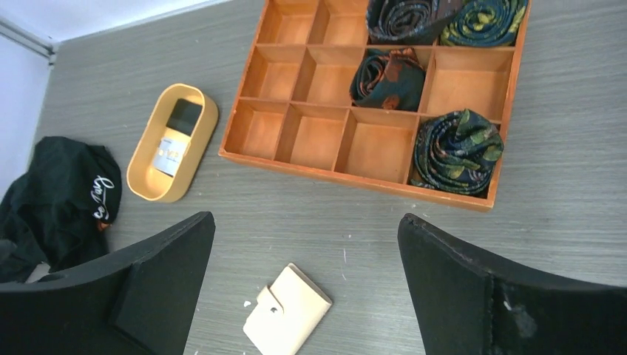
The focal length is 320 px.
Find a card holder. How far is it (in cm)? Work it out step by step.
Position in the image: (293, 307)
Edges: (259, 294), (310, 333)
Size in pixels = √((310 − 259)² + (333 − 294)²) = 64 px
True size ≈ 8.0 cm
Depth = focal length × true size / size in pixels = 320 × 8.0 / 64 = 40.0 cm
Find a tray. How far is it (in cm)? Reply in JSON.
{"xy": [299, 133], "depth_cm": 45.6}
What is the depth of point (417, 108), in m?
0.367
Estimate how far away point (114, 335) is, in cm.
7.5
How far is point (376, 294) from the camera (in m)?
0.377
